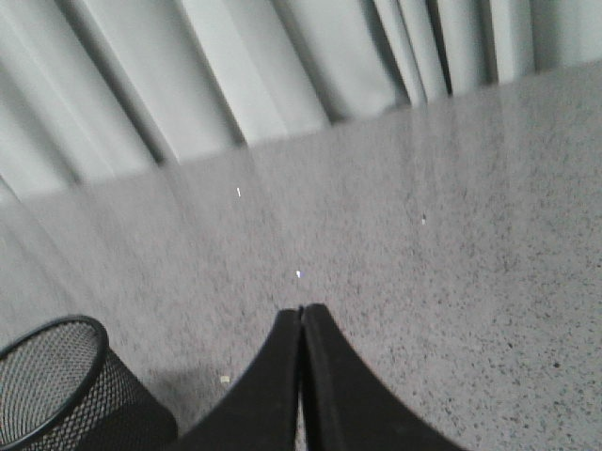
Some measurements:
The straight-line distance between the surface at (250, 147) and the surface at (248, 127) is 1.5 inches.
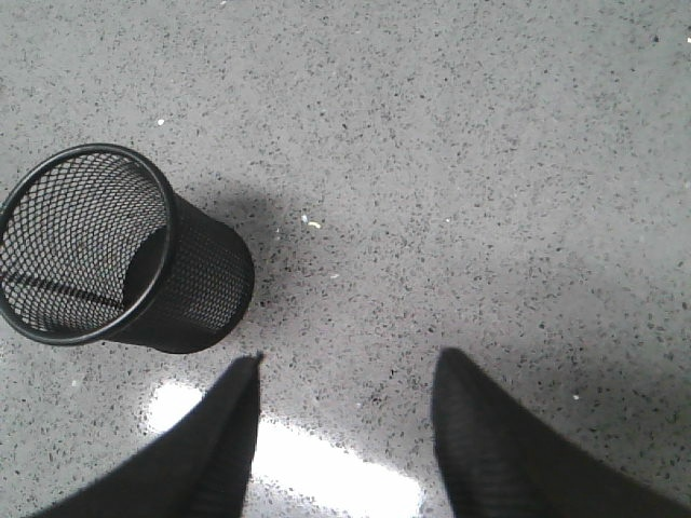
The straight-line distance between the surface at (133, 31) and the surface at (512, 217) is 11.4 inches.
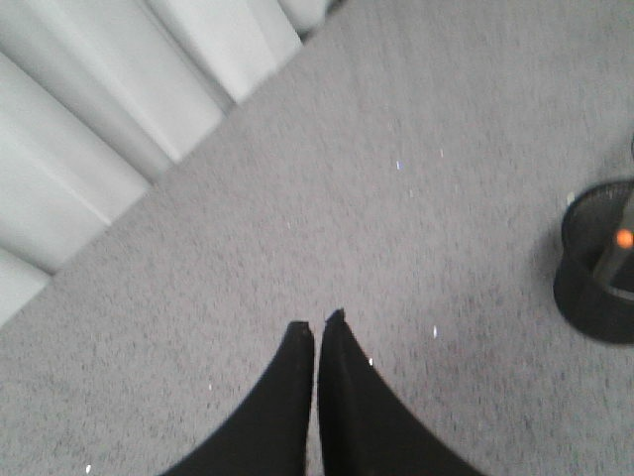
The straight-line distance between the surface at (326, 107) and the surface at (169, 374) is 13.7 inches.
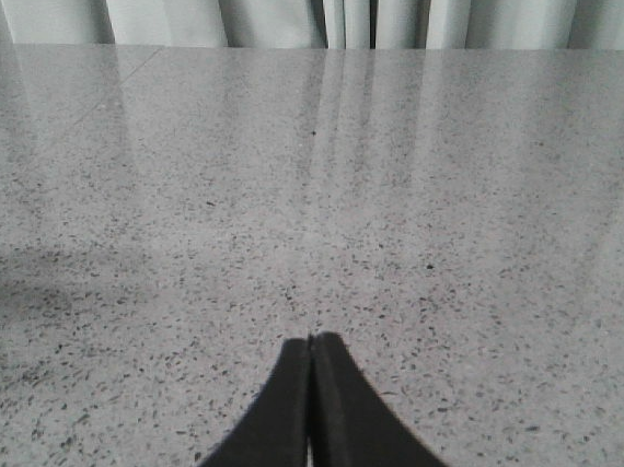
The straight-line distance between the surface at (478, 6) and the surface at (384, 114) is 11.0 inches.
